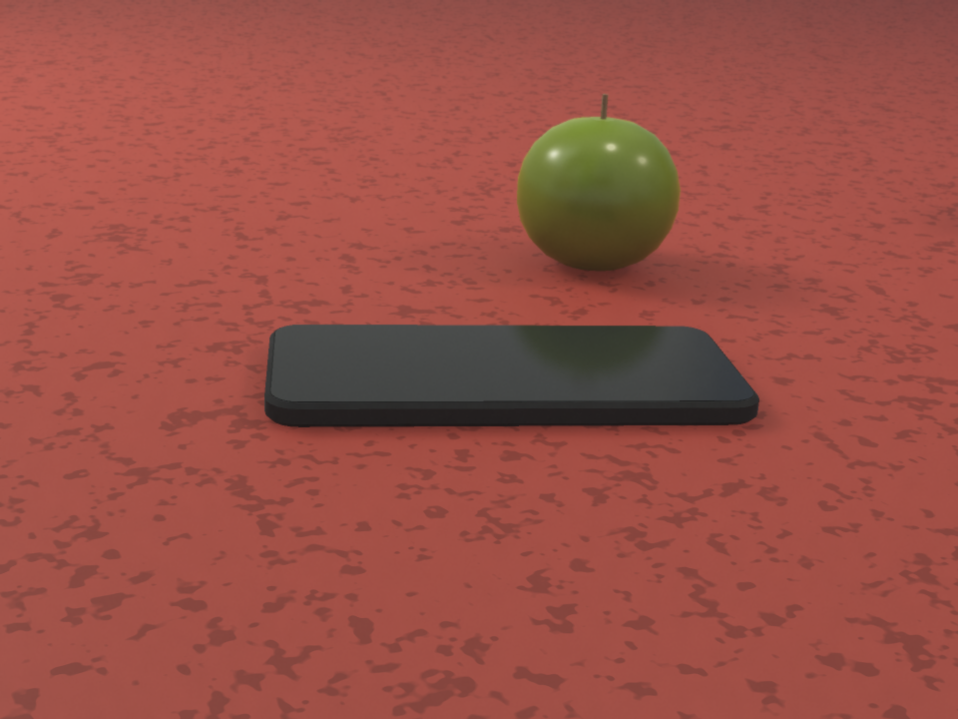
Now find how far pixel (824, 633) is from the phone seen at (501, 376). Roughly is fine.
16 cm
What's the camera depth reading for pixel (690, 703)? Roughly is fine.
29 cm
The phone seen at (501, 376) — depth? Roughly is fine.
44 cm
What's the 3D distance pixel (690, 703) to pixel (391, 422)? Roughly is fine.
16 cm
